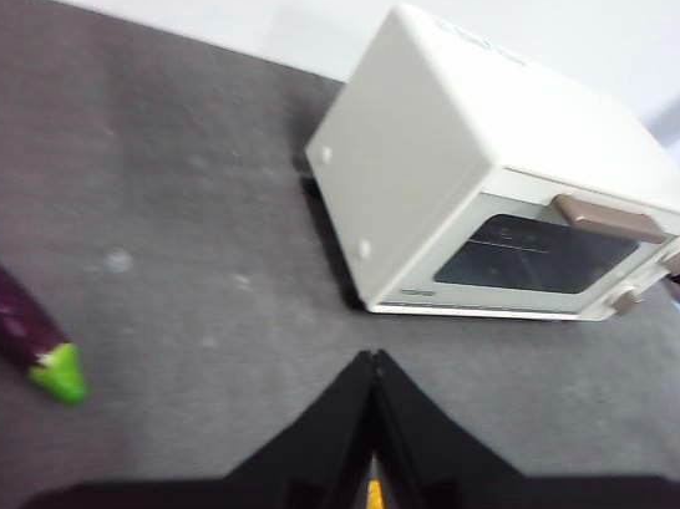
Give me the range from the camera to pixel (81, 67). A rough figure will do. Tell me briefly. It's about 54 centimeters away.
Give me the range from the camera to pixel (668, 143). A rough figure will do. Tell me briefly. It's about 133 centimeters away.
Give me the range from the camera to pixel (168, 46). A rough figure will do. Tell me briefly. It's about 64 centimeters away.
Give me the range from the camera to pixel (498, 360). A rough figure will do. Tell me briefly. It's about 56 centimeters away.
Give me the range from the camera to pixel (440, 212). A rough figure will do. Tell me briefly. It's about 41 centimeters away.
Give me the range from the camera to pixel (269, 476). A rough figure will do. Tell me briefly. It's about 8 centimeters away.
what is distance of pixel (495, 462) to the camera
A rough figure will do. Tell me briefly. It's roughly 8 centimeters from the lens.
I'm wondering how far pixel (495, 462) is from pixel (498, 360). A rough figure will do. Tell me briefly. Roughly 50 centimeters in a straight line.
